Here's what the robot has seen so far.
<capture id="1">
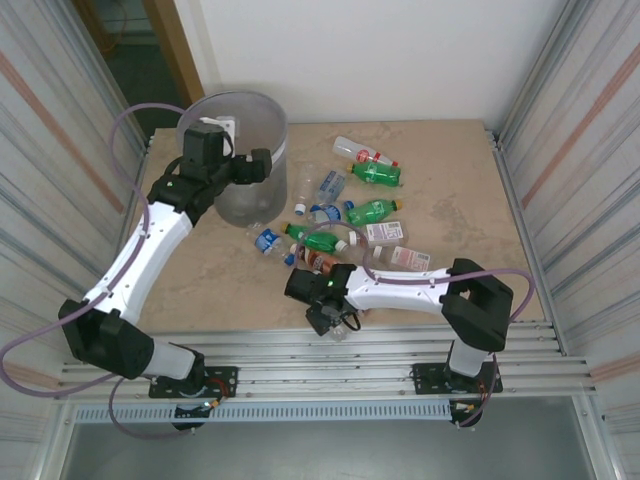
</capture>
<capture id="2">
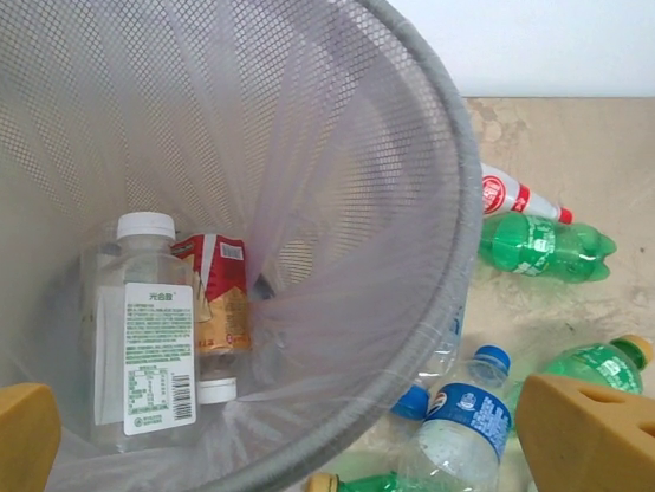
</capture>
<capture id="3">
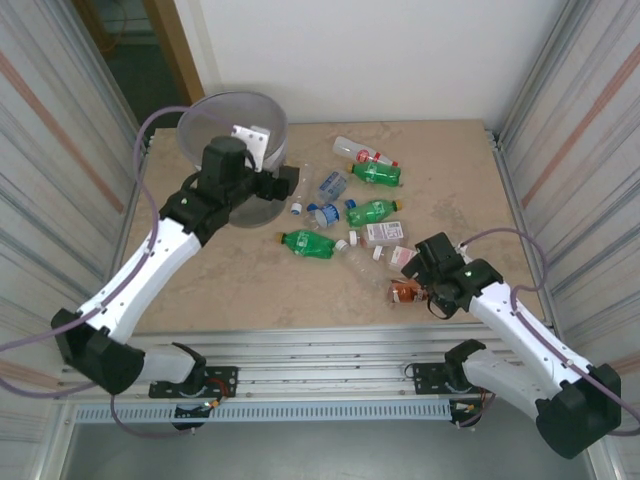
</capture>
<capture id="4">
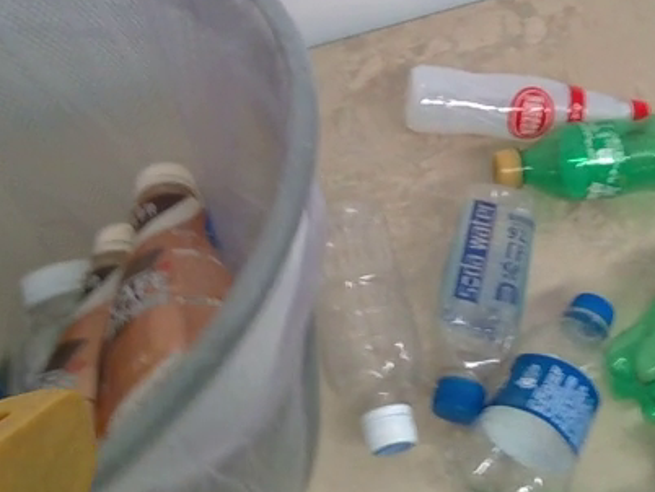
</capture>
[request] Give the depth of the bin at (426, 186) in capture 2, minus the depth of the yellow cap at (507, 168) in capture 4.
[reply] -295 millimetres
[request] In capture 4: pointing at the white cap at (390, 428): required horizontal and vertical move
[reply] left: 6 millimetres, down: 215 millimetres
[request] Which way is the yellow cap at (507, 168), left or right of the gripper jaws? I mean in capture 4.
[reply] right
